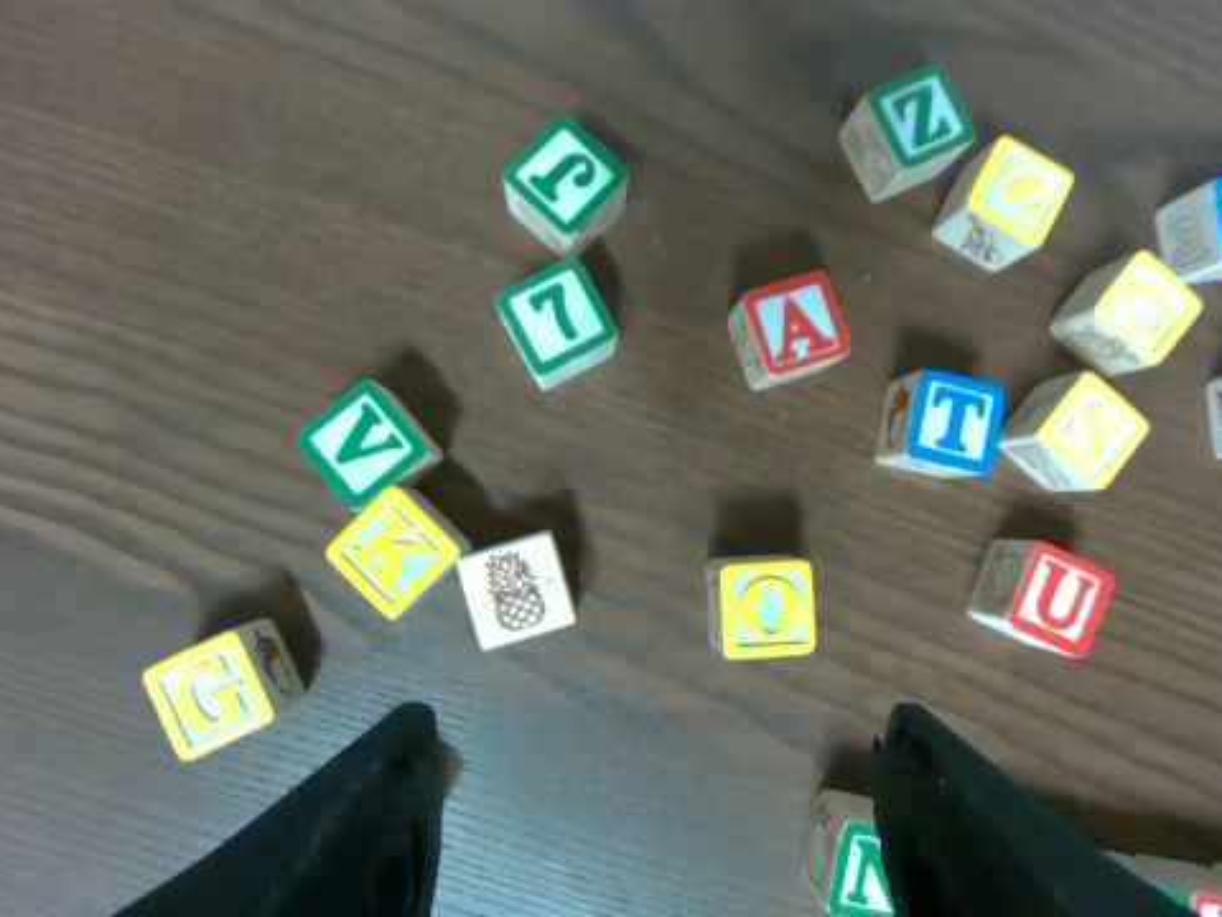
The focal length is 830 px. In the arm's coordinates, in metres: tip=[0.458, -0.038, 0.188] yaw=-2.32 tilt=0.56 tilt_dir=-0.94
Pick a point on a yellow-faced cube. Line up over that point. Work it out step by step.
Yellow-faced cube: pixel (395, 551)
Where the gripper would land: (582, 609)
Error right in the picture ≈ -0.058 m
Error up in the picture ≈ 0.020 m
Picture right, in the arm's axes = (cos(yaw), sin(yaw)) = (cos(-2.32), sin(-2.32)) = (-0.681, -0.732)
Picture up, in the arm's axes = (-sin(yaw), cos(yaw)) = (0.732, -0.681)
Move = error right * picture right + error up * picture up = -0.058 * (-0.681, -0.732) + 0.020 * (0.732, -0.681) = (0.054, 0.029) m
Goal = tip + move = (0.458, -0.038) + (0.054, 0.029) = (0.512, -0.009) m
Length of the move = sqrt(0.054^2 + 0.029^2) = 0.061 m
Lined up before the move (within 0.02 m)? 0.061 >= 0.02, so no
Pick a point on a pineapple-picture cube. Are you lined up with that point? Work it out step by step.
Pineapple-picture cube: pixel (512, 582)
Where the gripper would land: (582, 609)
Error right in the picture ≈ -0.022 m
Error up in the picture ≈ 0.011 m
Picture right, in the arm's axes = (cos(yaw), sin(yaw)) = (cos(-2.32), sin(-2.32)) = (-0.681, -0.732)
Picture up, in the arm's axes = (-sin(yaw), cos(yaw)) = (0.732, -0.681)
Move = error right * picture right + error up * picture up = -0.022 * (-0.681, -0.732) + 0.011 * (0.732, -0.681) = (0.023, 0.009) m
Goal = tip + move = (0.458, -0.038) + (0.023, 0.009) = (0.481, -0.029) m
Length of the move = sqrt(0.023^2 + 0.009^2) = 0.025 m
Lined up (within 0.02 m)? 0.025 >= 0.02, so no
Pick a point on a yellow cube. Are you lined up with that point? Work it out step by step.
Yellow cube: pixel (1073, 434)
Where the gripper would land: (582, 609)
Error right in the picture ≈ 0.162 m
Error up in the picture ≈ 0.061 m
Picture right, in the arm's axes = (cos(yaw), sin(yaw)) = (cos(-2.32), sin(-2.32)) = (-0.681, -0.732)
Picture up, in the arm's axes = (-sin(yaw), cos(yaw)) = (0.732, -0.681)
Move = error right * picture right + error up * picture up = 0.162 * (-0.681, -0.732) + 0.061 * (0.732, -0.681) = (-0.066, -0.160) m
Goal = tip + move = (0.458, -0.038) + (-0.066, -0.160) = (0.392, -0.198) m
Length of the move = sqrt((-0.066)^2 + (-0.160)^2) = 0.173 m
Lined up (within 0.02 m)? 0.173 >= 0.02, so no
